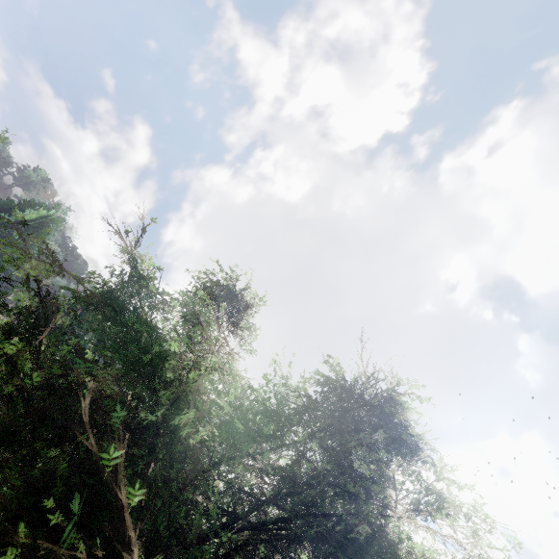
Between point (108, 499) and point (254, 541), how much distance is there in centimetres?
267

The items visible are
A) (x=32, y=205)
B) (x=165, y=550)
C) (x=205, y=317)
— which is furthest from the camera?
(x=32, y=205)

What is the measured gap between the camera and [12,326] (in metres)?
2.92

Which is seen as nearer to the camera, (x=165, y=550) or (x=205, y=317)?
(x=165, y=550)

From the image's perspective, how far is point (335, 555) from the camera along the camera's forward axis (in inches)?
113

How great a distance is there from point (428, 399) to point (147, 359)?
2.85 m

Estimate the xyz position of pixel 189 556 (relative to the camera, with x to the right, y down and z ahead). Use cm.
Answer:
(-51, 158, 178)

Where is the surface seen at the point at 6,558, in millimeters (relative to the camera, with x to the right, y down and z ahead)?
(-684, 702, 803)

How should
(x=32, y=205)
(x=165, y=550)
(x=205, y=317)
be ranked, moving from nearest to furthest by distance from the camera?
(x=165, y=550), (x=205, y=317), (x=32, y=205)

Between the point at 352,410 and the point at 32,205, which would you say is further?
the point at 32,205

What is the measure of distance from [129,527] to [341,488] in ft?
7.06

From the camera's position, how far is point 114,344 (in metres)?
3.23

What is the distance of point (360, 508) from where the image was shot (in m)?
2.36

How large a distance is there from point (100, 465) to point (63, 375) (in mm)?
1157

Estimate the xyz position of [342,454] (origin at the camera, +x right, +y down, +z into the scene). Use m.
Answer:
(0.63, 1.75, 3.06)

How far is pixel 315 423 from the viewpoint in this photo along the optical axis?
11.9ft

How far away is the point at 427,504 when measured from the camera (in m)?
2.32

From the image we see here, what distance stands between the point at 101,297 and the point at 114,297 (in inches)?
4.8

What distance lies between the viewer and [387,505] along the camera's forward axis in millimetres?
2501

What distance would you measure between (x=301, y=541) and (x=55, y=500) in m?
2.92

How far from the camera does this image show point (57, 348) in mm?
2402

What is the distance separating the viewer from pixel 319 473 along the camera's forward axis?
9.40 feet
